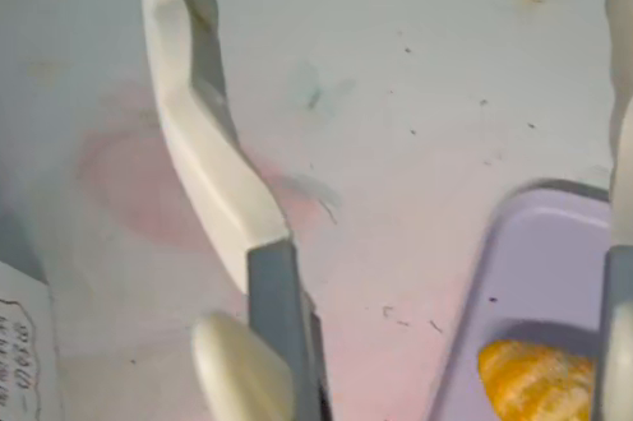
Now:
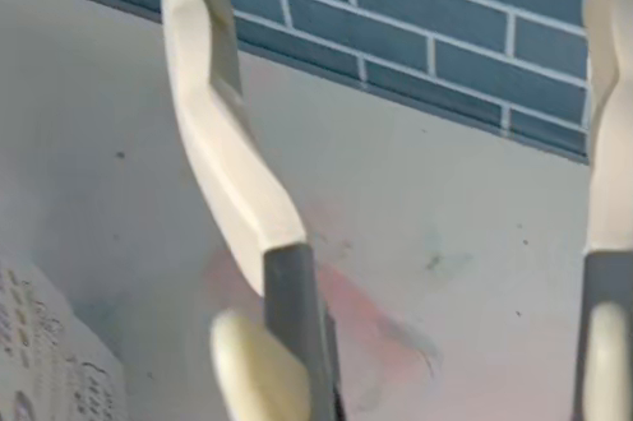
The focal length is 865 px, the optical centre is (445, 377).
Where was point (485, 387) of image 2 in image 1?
[393, 220]
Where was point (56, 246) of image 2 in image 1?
out of view
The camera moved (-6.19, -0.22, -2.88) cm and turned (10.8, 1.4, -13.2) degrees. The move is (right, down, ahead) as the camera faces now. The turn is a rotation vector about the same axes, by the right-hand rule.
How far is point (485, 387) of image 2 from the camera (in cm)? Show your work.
In image 1: (393, 220)
Lens distortion: small, but non-square pixels can throw off triangulation
Estimated depth ≈ 56.9 cm
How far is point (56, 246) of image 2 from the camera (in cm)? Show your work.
In image 1: out of view, so can't triangulate
Estimated depth ≈ 63.1 cm
